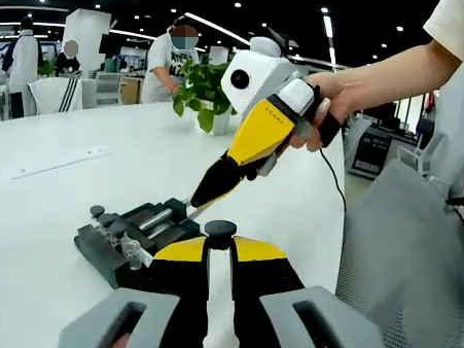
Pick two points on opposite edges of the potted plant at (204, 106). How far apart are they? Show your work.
True span: about 24.2 cm
Opposite edges: (202, 130), (208, 64)
Apparent span = sqrt((208 - 202)^2 + (130 - 64)^2) = 66 px
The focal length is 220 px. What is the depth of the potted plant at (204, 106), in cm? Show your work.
Distance from the camera = focal length * true span / apparent span = 220 * 24.2 / 66 = 80.7 cm
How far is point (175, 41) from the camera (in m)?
1.43
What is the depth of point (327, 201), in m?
0.45
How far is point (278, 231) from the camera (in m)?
0.33
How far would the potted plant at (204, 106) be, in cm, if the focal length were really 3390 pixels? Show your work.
Distance from the camera = focal length * true span / apparent span = 3390 * 24.2 / 66 = 1243.0 cm
